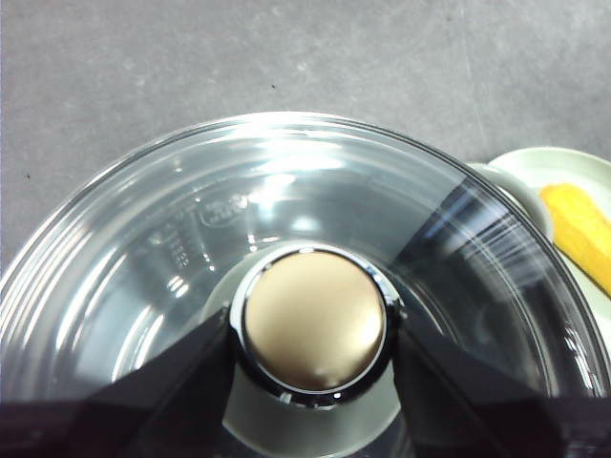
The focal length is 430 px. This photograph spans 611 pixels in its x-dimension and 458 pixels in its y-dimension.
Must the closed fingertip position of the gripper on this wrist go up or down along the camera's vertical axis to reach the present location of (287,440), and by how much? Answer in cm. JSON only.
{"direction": "down", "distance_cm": 2.7}

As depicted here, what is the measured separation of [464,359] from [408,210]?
0.11m

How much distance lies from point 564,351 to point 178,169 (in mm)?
173

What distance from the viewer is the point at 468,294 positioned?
188 mm

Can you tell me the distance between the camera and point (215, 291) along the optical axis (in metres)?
0.15

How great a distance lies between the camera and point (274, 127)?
195 millimetres

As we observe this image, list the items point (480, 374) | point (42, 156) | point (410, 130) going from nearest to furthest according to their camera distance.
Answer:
point (480, 374), point (42, 156), point (410, 130)

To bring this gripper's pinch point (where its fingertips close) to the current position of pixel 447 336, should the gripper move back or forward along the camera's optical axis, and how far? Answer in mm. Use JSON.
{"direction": "forward", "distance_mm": 56}

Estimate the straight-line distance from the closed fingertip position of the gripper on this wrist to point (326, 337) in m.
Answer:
0.03

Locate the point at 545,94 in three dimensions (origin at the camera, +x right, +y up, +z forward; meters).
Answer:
(0.249, 0.144, 0.467)

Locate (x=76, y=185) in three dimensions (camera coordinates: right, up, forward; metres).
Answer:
(-0.195, 0.036, 0.360)

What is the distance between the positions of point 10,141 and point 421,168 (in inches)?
14.18

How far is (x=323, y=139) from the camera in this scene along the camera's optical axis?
198mm

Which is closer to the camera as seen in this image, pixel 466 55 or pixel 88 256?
pixel 88 256

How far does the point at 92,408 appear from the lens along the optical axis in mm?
58

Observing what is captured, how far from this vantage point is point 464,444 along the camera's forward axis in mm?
79

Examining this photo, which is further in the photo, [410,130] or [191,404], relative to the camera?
[410,130]

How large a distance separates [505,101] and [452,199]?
0.32m

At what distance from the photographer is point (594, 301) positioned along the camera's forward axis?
358 mm

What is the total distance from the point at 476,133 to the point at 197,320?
13.51 inches

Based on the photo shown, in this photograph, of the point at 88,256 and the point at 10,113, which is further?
the point at 10,113

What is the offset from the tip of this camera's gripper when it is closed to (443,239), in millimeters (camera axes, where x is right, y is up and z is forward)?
(58, 22, 61)

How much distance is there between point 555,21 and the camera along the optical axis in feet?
1.74

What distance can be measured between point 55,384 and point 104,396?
4.30 inches

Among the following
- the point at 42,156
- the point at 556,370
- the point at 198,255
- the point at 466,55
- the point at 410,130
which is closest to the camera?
the point at 556,370

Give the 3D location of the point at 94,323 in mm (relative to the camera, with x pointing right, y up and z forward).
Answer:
(-90, -39, 181)

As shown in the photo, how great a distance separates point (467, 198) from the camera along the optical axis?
0.19 metres
